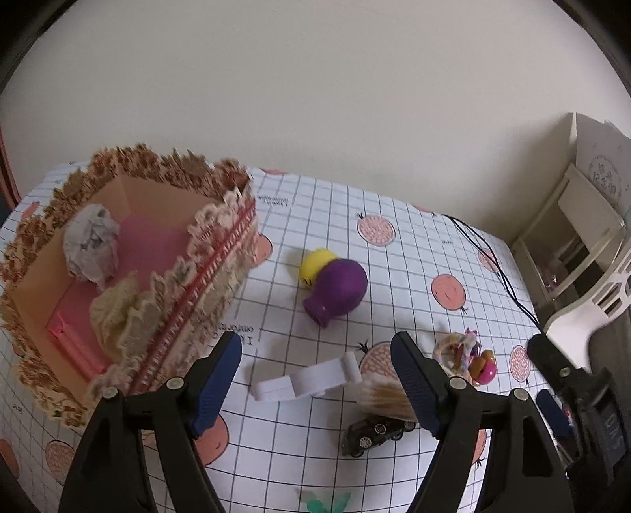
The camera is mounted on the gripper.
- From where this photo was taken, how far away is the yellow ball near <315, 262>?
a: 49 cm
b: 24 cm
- b: 24 cm
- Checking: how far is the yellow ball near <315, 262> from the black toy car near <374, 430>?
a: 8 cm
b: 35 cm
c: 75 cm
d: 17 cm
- d: 17 cm
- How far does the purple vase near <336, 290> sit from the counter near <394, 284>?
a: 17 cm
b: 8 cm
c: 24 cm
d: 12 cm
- d: 12 cm
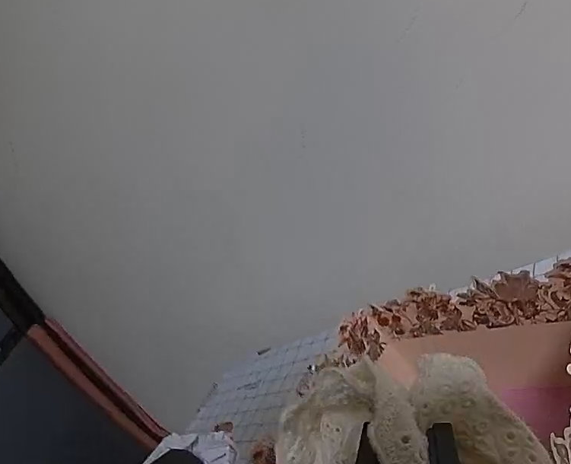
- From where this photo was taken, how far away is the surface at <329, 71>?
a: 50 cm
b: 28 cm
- a: 50 cm
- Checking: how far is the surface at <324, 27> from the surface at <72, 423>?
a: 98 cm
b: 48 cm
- a: 98 cm
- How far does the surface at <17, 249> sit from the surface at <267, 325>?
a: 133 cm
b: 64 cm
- b: 64 cm
